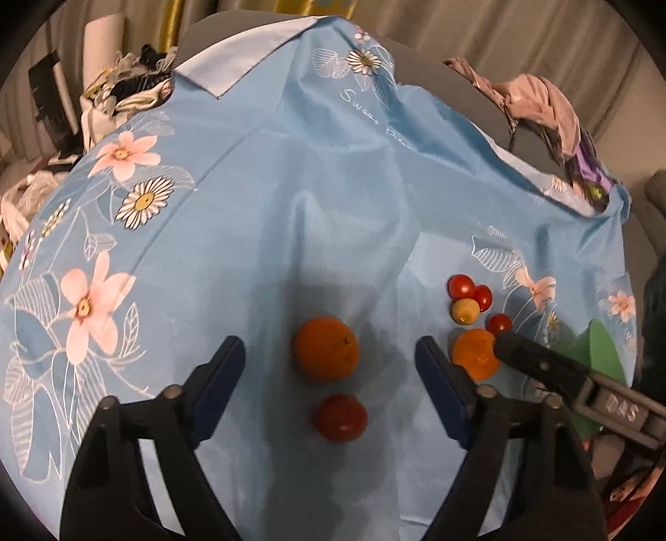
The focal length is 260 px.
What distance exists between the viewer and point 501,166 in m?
0.448

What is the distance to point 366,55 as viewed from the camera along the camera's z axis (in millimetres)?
323

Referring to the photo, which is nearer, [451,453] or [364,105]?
[451,453]

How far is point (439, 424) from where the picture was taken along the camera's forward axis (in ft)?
0.527

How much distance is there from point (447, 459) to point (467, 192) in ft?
1.364

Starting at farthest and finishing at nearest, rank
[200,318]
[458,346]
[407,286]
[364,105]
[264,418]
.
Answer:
[364,105] → [407,286] → [458,346] → [200,318] → [264,418]

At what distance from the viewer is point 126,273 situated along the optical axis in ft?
0.496

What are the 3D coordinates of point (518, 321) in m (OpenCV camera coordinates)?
(0.212, 0.057, 0.234)

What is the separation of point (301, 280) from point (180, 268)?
96mm

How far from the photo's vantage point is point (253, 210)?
0.225 meters

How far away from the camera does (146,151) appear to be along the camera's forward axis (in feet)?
0.742

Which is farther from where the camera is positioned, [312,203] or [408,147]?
[408,147]

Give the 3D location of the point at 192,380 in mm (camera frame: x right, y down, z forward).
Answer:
(-49, 38, 74)

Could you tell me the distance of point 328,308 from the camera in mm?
184

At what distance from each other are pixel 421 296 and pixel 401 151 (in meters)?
0.300

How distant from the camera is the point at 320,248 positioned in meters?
0.199

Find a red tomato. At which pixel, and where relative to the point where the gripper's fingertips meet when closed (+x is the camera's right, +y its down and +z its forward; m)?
[341, 417], offset (0.005, 0.048, -0.002)

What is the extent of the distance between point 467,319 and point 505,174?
1.511 ft

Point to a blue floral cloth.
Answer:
(291,187)

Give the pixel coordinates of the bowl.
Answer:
[600, 350]
